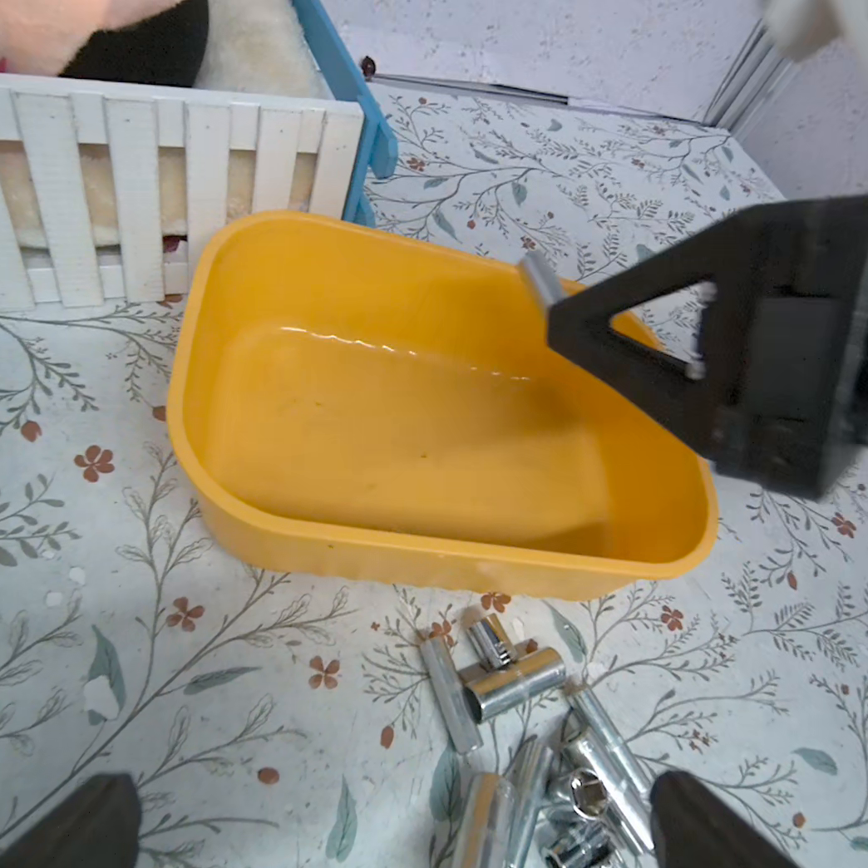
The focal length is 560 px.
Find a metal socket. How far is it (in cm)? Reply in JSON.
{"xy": [530, 675], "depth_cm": 24.9}
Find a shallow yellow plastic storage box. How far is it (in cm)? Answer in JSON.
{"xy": [391, 440], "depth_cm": 29.6}
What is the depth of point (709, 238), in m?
0.171
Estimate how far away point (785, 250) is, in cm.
15.5
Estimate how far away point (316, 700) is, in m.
0.232
